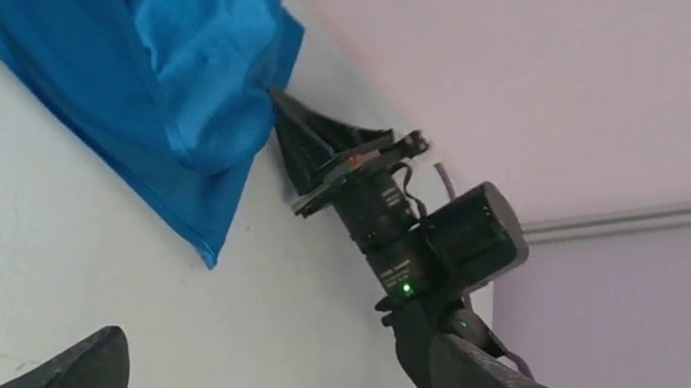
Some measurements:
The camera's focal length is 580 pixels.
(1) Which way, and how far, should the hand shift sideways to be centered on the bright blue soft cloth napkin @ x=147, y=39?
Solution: 8.5 cm to the left
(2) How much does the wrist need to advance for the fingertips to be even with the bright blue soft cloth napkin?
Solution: 27.4 cm
